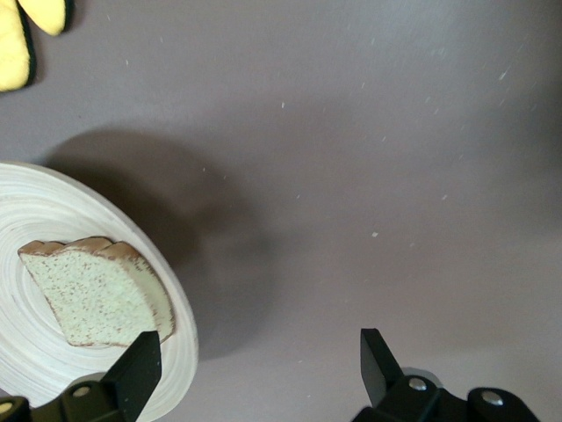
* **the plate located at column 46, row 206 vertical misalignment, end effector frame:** 0.047 metres up
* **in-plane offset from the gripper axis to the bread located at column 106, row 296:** 0.142 metres left, 0.029 metres down
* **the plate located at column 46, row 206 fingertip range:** 0.271 metres
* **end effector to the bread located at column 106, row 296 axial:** 0.130 metres
